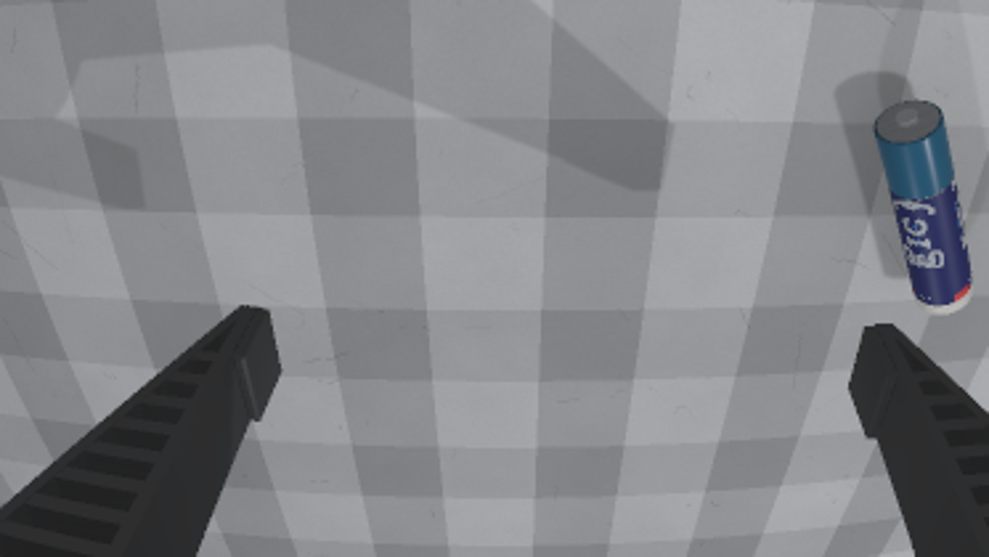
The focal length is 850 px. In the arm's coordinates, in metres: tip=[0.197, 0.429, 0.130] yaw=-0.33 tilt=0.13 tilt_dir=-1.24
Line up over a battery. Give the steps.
Battery: at (926, 205)
Where the gripper would land: (555, 227)
Error right in the picture ≈ 0.074 m
Error up in the picture ≈ 0.014 m
Picture right, in the arm's axes = (cos(yaw), sin(yaw)) = (cos(-0.33), sin(-0.33)) = (0.946, -0.324)
Picture up, in the arm's axes = (-sin(yaw), cos(yaw)) = (0.324, 0.946)
Move = error right × picture right + error up × picture up = 0.074 × (0.946, -0.324) + 0.014 × (0.324, 0.946) = (0.075, -0.011) m
New position = tip + move = (0.197, 0.429) + (0.075, -0.011) = (0.272, 0.418) m
Distance to move = √(0.075² + (-0.011)²) = 0.076 m
Lined up to begin with (within 0.02 m)? 0.076 ≥ 0.02, so no
